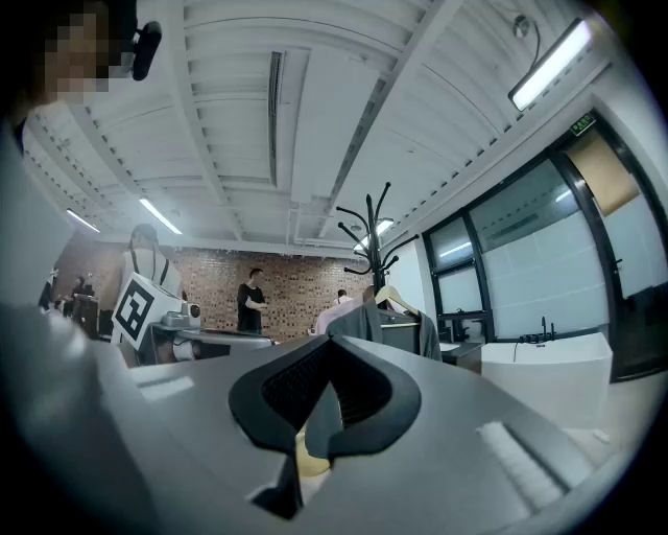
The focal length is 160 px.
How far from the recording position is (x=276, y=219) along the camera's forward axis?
2921mm

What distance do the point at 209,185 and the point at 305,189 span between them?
1.314m

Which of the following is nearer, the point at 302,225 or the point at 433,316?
the point at 433,316

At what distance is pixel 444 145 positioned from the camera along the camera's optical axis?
138.7 centimetres

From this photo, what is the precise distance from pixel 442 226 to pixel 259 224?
140.00 inches

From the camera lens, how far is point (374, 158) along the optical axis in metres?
1.677

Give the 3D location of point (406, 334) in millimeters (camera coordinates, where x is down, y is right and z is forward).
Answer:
(267, 263, 513)

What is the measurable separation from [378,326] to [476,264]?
2.389m

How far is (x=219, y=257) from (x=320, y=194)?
2661 millimetres

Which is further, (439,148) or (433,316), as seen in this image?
(433,316)

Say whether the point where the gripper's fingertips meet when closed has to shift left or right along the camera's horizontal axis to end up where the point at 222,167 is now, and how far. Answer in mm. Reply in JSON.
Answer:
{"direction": "left", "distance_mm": 1440}

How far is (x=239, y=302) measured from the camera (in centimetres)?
188.6

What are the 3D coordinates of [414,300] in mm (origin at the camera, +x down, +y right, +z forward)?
(726, 1507, 2704)

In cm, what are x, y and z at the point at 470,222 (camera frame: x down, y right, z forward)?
(-63.0, 217.7, 202.0)

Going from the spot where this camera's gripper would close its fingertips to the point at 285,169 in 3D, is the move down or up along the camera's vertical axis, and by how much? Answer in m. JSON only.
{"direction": "up", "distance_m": 1.018}

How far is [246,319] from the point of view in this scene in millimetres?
1862

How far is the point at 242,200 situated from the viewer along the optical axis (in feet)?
7.554

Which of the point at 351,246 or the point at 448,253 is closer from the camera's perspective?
the point at 448,253

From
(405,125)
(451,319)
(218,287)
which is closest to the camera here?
(405,125)

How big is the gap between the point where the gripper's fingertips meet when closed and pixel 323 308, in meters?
3.346

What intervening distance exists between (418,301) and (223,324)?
3.732 metres

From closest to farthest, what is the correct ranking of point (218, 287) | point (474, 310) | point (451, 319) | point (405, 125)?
point (405, 125) < point (474, 310) < point (451, 319) < point (218, 287)

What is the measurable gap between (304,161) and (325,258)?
2.463 m

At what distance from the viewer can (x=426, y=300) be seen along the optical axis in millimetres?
2489

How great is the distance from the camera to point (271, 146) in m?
1.227

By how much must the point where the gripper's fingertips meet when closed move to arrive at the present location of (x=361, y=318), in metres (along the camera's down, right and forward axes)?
(0.124, 0.093, 0.364)

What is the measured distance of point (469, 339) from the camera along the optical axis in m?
2.029
